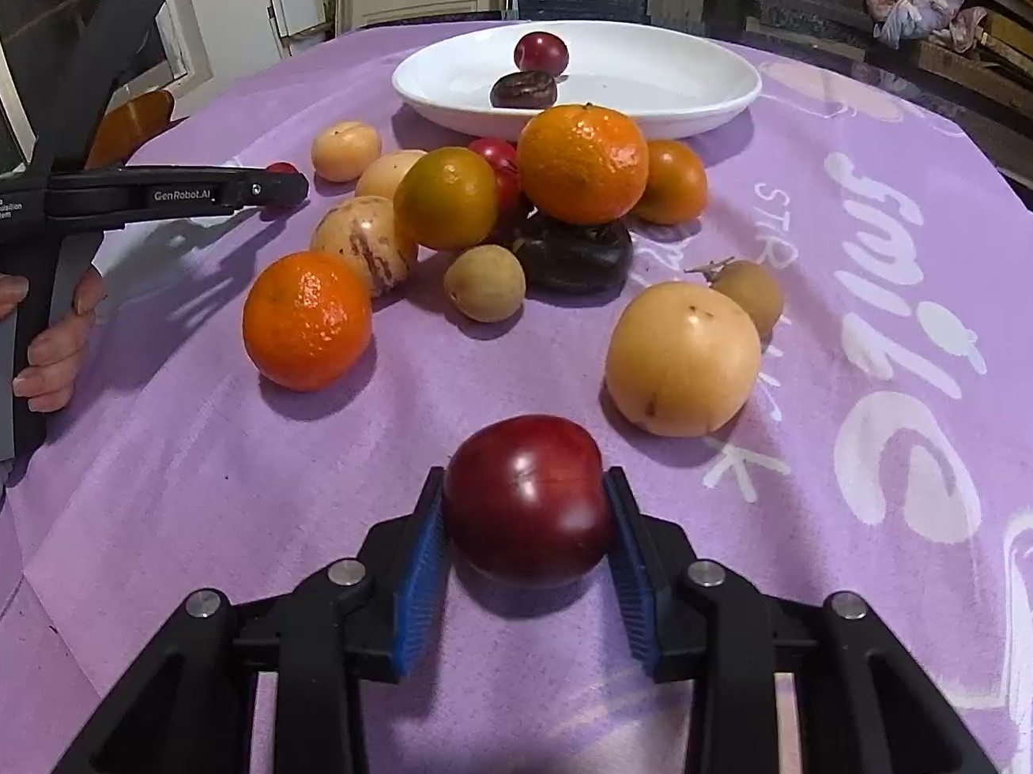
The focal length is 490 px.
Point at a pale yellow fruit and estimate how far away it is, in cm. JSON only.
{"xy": [683, 357], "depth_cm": 12.0}
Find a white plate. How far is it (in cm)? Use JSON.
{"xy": [683, 86], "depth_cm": 31.1}
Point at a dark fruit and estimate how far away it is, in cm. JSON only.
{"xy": [525, 499], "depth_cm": 9.4}
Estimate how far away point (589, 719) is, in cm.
9.1
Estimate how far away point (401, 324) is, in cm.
18.0
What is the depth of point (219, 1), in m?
0.93
